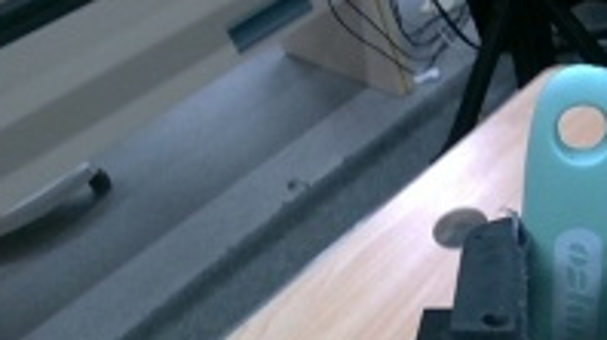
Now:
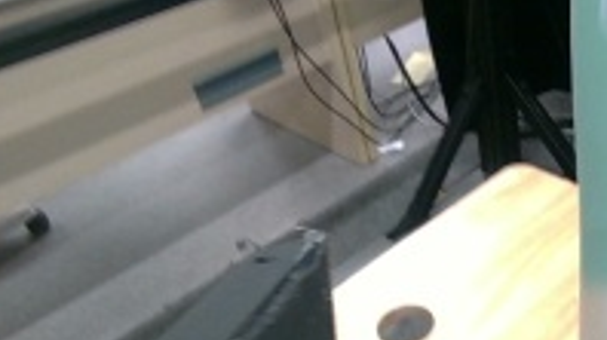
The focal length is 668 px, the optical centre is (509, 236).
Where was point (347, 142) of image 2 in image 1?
[383, 74]
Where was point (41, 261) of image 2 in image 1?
[108, 217]
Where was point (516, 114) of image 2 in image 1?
[550, 30]
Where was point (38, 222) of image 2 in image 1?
[99, 179]
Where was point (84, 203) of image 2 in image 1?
[138, 158]
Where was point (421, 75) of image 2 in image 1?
[450, 0]
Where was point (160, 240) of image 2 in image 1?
[215, 187]
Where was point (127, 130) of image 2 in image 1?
[170, 79]
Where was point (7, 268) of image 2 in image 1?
[79, 225]
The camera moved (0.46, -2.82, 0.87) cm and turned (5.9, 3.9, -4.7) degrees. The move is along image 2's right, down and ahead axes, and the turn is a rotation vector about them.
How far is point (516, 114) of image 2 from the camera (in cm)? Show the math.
In image 1: (550, 30)
Lens distortion: small
Corrected for the turn = (550, 30) rotated by (-5.9, -3.9, 4.7) degrees = (518, 106)
Disparity in y = 106 - 114 = -8 px, too small to triangulate
Estimated depth ~ 160.7 cm
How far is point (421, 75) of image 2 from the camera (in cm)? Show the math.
In image 1: (450, 0)
Lens distortion: small
Corrected for the turn = (450, 0) rotated by (-5.9, -3.9, 4.7) degrees = (423, 68)
Disparity in y = 68 - 75 = -7 px, too small to triangulate
Estimated depth ~ 197.8 cm
